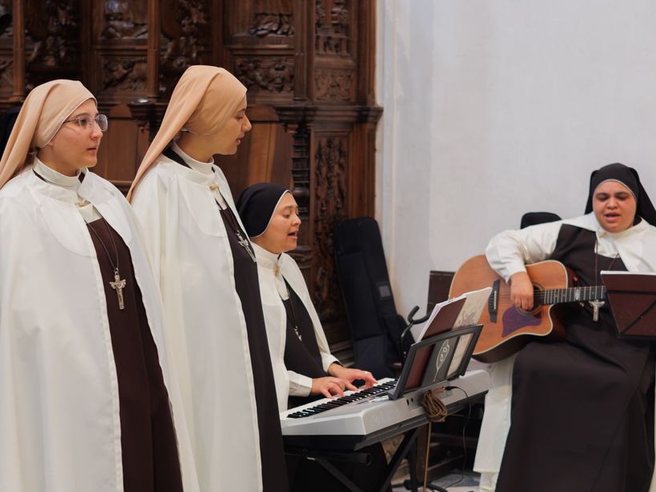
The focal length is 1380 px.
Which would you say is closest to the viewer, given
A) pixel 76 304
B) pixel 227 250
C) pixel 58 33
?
pixel 76 304

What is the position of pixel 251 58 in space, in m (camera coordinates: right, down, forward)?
(-0.46, -1.11, 8.29)

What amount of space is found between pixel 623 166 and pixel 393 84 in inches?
72.6

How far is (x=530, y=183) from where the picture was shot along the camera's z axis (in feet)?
27.9

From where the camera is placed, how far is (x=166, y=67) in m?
8.09

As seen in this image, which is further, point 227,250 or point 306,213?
point 306,213

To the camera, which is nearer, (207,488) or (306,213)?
(207,488)

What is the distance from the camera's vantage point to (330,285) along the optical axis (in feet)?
27.8

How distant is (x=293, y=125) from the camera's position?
8042 mm

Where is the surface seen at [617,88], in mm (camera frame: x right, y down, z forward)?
(1705, -925, 8208)

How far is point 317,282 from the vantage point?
27.4 feet

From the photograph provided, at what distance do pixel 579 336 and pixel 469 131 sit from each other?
185cm

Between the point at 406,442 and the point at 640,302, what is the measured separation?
4.64ft

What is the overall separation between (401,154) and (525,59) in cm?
100

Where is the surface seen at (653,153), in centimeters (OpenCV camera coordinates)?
(190, -54, 812)

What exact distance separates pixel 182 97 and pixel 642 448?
3.33 m

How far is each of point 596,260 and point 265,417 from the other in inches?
117

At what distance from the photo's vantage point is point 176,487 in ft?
14.3

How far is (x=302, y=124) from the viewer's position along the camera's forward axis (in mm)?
8034

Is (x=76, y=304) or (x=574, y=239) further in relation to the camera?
(x=574, y=239)

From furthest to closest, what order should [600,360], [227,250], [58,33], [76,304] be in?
[58,33] → [600,360] → [227,250] → [76,304]

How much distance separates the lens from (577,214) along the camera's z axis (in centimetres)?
839

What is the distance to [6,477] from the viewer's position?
4100mm
